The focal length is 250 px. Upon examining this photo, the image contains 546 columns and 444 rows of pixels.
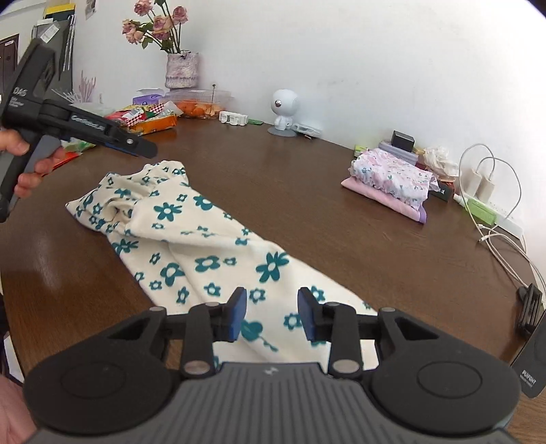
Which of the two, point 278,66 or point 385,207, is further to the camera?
point 278,66

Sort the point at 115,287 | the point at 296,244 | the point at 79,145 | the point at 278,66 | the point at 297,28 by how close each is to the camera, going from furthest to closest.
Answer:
the point at 278,66
the point at 297,28
the point at 79,145
the point at 296,244
the point at 115,287

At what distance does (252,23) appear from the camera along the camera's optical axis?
666 millimetres

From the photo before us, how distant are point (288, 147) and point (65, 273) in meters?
0.551

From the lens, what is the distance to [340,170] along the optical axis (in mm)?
552

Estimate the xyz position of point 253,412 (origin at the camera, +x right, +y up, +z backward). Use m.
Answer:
(-0.004, -0.036, -0.041)

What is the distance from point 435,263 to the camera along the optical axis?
0.339 metres

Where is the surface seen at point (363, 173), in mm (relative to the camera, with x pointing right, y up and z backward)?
(160, 102, -420)

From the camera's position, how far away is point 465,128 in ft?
1.507

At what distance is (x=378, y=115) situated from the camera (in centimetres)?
59.4

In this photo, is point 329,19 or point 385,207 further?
point 329,19

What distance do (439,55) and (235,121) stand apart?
0.617 m

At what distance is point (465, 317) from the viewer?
0.254m

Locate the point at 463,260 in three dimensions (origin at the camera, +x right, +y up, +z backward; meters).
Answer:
(0.345, -0.052, -0.363)

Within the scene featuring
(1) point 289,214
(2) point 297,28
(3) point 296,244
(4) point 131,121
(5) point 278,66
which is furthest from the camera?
(5) point 278,66

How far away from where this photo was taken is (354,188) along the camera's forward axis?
45.3 cm

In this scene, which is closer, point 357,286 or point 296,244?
point 357,286

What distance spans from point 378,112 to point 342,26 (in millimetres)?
279

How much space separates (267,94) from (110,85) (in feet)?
5.083

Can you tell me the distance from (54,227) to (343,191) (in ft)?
1.601

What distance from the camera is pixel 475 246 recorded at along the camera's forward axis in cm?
41.0

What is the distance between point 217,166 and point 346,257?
0.939 ft

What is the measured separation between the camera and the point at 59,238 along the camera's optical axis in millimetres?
240
